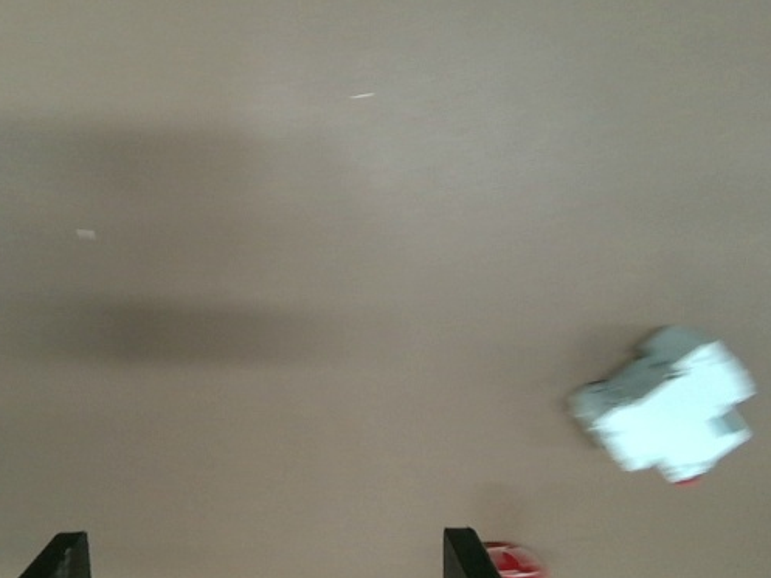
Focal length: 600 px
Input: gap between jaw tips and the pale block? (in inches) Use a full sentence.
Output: The straight-line distance between the gripper tips and the pale block is 10.6 in.
